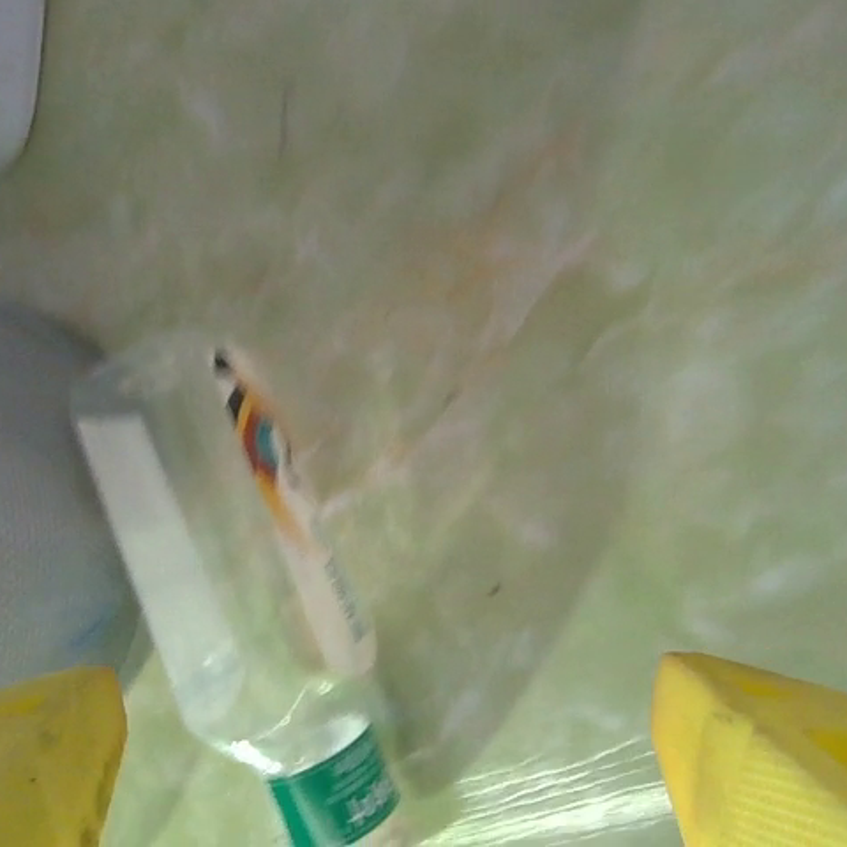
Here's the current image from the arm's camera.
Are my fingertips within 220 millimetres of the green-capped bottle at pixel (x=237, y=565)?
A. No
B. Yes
B. Yes
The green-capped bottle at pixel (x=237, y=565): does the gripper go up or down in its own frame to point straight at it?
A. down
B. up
A. down
